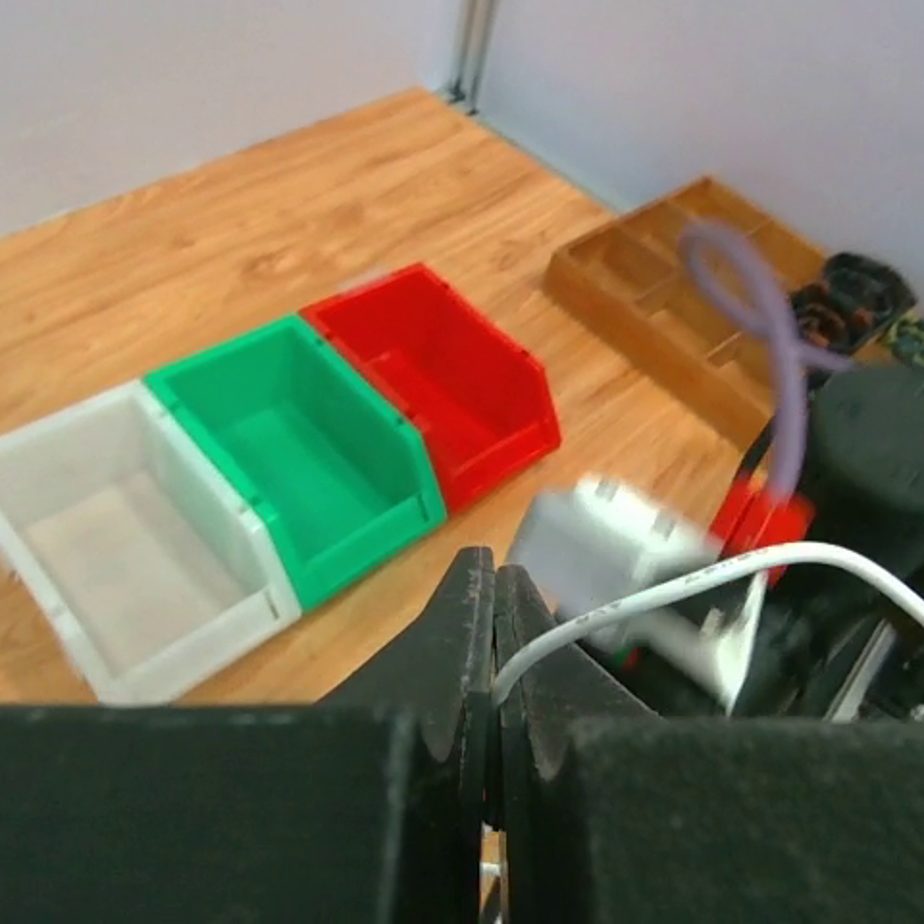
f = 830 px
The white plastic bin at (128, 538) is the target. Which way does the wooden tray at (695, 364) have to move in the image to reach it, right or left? Left.
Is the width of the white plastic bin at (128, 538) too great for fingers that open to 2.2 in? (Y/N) Y.
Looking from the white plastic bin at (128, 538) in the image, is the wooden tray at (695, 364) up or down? Up.
